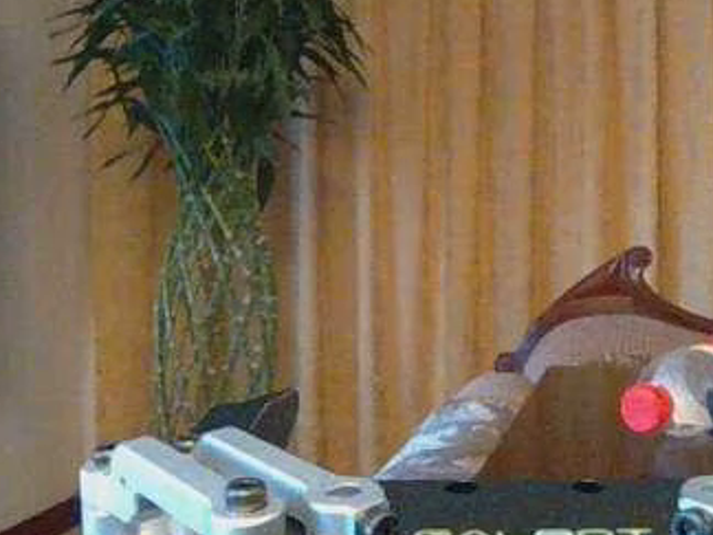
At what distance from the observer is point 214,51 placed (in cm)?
205.8

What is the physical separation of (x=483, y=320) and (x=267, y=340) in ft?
2.394

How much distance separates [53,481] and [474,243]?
1.511m

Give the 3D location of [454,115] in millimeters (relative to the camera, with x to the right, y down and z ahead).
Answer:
(304, -469, 2637)

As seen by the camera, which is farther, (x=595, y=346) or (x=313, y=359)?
(x=313, y=359)

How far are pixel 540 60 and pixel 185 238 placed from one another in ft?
3.874

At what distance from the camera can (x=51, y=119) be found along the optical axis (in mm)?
2816

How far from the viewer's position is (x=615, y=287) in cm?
200.5

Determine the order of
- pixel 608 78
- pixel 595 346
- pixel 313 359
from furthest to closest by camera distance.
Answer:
pixel 313 359 > pixel 608 78 > pixel 595 346

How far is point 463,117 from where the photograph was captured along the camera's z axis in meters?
2.628

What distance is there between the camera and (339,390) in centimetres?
278.6

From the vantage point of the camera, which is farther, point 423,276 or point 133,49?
point 423,276

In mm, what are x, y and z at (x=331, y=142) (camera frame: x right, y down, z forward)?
(-75, -400, 2756)

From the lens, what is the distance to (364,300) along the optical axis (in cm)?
271.6

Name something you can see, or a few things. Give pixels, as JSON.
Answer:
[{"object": "bottle", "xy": [689, 384]}]

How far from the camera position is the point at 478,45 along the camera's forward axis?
8.531 ft

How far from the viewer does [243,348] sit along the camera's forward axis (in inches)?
90.76

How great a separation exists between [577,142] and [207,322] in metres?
1.179
